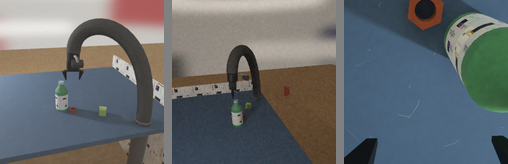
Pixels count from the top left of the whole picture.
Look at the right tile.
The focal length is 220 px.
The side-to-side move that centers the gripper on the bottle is 0.045 m to the right.
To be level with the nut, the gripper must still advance 0.152 m.
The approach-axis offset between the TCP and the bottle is 0.035 m.
